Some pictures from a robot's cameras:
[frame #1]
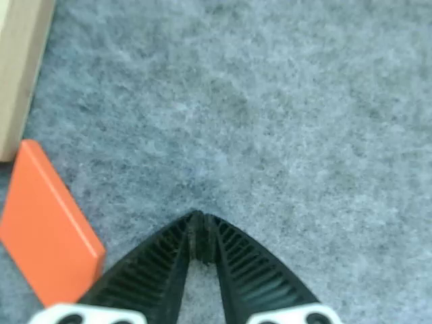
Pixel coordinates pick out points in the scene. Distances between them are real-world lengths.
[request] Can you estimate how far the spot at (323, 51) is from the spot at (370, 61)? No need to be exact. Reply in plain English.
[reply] The distance from the spot at (370, 61) to the spot at (323, 51) is 23 mm.
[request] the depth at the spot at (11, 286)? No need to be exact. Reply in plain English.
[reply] The spot at (11, 286) sits 136 mm from the camera.
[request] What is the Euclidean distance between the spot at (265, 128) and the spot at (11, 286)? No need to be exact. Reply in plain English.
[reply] Measured point to point, the spot at (265, 128) and the spot at (11, 286) are 135 mm apart.
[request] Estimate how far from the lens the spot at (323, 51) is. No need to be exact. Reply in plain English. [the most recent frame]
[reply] The spot at (323, 51) lies at roughly 139 mm from the camera.
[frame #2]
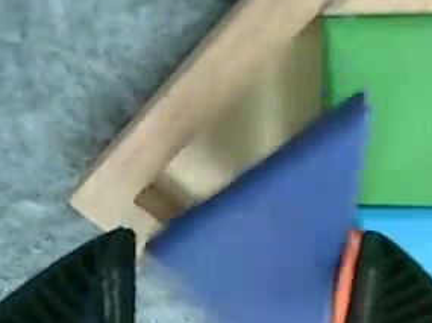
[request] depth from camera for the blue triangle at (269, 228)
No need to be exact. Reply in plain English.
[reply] Measured from the camera, the blue triangle at (269, 228) is 117 mm away.
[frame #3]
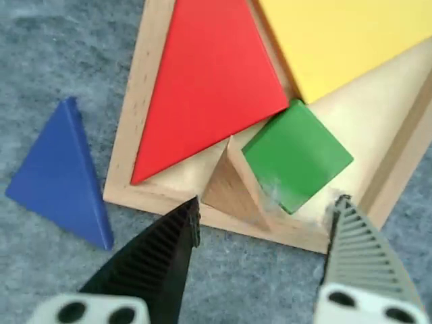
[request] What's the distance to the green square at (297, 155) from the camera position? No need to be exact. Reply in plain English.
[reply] The estimated depth of the green square at (297, 155) from the camera is 121 mm.
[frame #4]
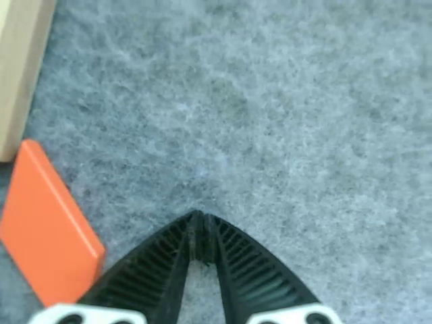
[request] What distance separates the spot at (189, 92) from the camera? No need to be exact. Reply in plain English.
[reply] Along the camera's viewing axis, the spot at (189, 92) is 134 mm out.
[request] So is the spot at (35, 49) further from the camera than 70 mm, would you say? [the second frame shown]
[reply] yes
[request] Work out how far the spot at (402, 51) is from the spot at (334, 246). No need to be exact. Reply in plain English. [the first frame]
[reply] From the spot at (402, 51) to the spot at (334, 246) it is 97 mm.
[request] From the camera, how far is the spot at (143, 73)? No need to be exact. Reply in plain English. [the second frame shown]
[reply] Measured from the camera, the spot at (143, 73) is 128 mm away.
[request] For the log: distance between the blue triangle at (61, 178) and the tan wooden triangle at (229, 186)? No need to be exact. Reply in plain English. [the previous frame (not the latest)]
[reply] A straight line from the blue triangle at (61, 178) to the tan wooden triangle at (229, 186) would be 65 mm long.
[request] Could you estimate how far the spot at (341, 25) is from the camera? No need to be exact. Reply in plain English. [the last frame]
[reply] The distance between the lens and the spot at (341, 25) is 135 mm.
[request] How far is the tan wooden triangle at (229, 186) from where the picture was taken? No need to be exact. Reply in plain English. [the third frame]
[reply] From the look of it, the tan wooden triangle at (229, 186) is 121 mm from the camera.
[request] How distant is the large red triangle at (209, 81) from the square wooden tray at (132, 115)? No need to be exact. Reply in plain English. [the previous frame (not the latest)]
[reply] A straight line from the square wooden tray at (132, 115) to the large red triangle at (209, 81) would be 32 mm long.
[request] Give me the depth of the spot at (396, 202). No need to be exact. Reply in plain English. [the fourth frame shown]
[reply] The spot at (396, 202) has a depth from the camera of 143 mm.
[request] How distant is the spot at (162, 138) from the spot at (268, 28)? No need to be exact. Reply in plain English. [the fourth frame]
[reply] Measured in 3D, the distance from the spot at (268, 28) to the spot at (162, 138) is 67 mm.
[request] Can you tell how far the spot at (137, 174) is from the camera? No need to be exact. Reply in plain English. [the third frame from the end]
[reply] From the lens, the spot at (137, 174) is about 133 mm away.
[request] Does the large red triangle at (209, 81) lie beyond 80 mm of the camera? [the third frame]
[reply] yes
